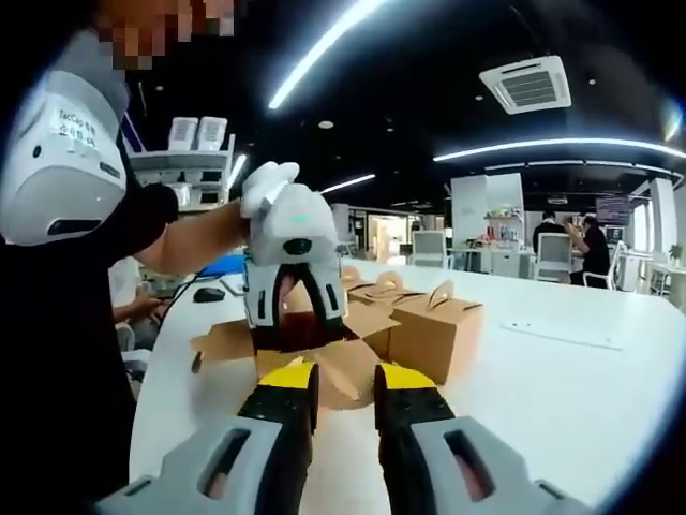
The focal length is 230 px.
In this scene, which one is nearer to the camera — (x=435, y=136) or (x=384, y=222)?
(x=435, y=136)

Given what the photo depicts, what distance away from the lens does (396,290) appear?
35.8 centimetres

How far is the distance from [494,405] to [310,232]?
257mm

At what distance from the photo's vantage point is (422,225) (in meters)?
5.114

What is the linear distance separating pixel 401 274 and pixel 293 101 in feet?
8.591

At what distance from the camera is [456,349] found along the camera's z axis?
0.716ft

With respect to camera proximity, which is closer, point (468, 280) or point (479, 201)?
point (468, 280)

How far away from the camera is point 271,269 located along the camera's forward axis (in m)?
0.203

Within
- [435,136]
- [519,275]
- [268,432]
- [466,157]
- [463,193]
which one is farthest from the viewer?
[463,193]

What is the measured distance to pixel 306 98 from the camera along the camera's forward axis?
2.268 meters

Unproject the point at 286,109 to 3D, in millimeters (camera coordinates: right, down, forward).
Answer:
(-802, -2006, 2502)

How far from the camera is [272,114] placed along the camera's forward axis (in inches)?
101.14

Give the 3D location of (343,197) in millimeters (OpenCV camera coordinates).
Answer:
(-63, -1445, 5257)

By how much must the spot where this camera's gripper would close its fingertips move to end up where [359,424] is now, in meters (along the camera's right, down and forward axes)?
(0.002, 0.103, 0.047)

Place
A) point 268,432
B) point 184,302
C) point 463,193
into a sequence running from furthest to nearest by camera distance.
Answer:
point 463,193
point 184,302
point 268,432

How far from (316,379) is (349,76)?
2677mm

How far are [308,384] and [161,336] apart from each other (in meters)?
0.413

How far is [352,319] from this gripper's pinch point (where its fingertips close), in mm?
101

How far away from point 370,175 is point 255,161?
8.301 ft

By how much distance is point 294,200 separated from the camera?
16.5cm

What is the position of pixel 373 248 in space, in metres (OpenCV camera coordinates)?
(0.638, -0.242, 5.265)

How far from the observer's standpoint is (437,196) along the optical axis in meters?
4.973

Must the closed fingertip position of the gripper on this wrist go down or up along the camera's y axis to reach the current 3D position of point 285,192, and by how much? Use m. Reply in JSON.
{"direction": "up", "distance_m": 0.107}

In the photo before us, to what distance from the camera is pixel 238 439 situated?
0.044 m

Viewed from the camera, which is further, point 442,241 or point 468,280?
point 442,241

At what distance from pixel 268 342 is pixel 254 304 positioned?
0.122 ft

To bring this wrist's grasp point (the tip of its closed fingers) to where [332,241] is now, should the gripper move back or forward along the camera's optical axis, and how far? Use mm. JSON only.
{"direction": "forward", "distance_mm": 59}
